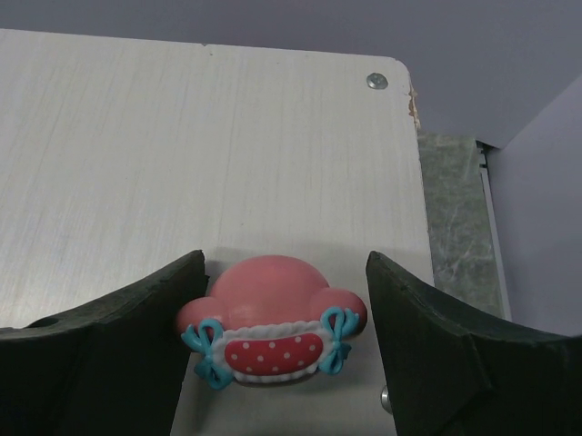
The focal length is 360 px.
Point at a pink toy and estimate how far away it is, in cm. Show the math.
Position in the image: (271, 322)
Edge pixels: (180, 333), (364, 305)
Span in the image = √((364 − 180)² + (333 − 305)²) = 186 px
Actual span ≈ 5.3 cm
Distance = focal length × actual span / span in the image = 360 × 5.3 / 186 = 10.3 cm
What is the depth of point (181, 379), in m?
0.12
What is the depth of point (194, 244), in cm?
15.8
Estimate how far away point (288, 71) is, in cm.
19.9
